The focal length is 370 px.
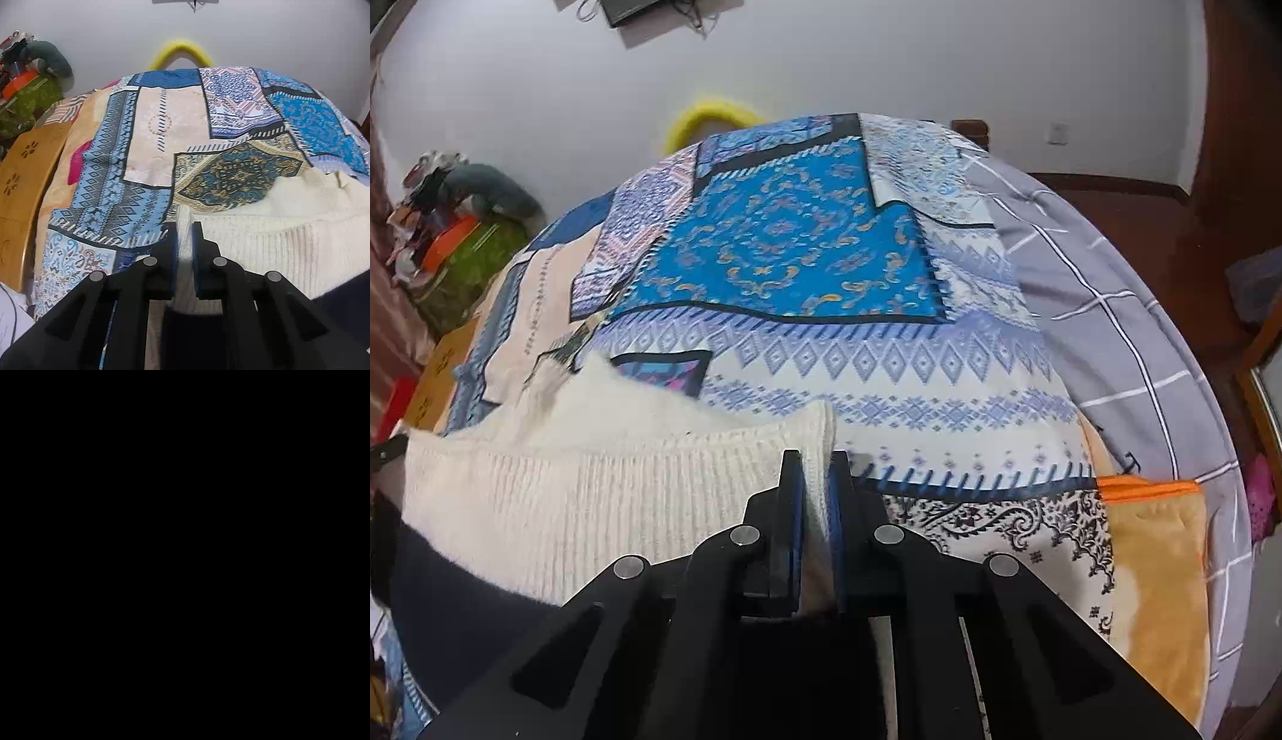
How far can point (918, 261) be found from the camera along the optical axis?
0.252 m

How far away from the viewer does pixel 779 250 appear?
0.295 m

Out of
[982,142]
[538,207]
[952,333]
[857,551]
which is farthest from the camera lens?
[538,207]

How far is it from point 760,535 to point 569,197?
1663mm

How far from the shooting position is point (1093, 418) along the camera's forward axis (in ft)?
0.687

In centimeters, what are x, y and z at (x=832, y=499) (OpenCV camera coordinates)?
(0.2, 3.5, 9.6)

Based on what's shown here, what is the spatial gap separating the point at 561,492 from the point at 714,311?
0.147m

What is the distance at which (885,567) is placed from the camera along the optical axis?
7.0 cm

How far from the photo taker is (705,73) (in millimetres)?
863

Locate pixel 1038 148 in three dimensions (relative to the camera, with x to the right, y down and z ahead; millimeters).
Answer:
(833, -854, 1073)

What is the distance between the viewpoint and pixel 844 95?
968 mm

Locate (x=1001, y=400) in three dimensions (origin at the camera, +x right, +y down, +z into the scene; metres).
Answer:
(0.098, 0.017, 0.191)

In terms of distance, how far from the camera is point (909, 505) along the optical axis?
158 mm

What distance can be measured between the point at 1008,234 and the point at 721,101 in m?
1.141

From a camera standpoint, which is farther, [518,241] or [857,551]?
[518,241]

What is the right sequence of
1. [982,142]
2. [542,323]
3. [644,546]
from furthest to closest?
[982,142] > [542,323] > [644,546]

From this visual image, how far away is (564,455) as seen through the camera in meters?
0.139

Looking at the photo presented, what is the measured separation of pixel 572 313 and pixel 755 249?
274 millimetres

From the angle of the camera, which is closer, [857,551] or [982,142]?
[857,551]

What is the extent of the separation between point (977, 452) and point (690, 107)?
132.0cm

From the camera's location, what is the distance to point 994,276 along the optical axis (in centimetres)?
25.5

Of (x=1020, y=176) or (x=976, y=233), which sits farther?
(x=1020, y=176)

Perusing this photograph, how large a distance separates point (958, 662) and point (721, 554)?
0.166 ft
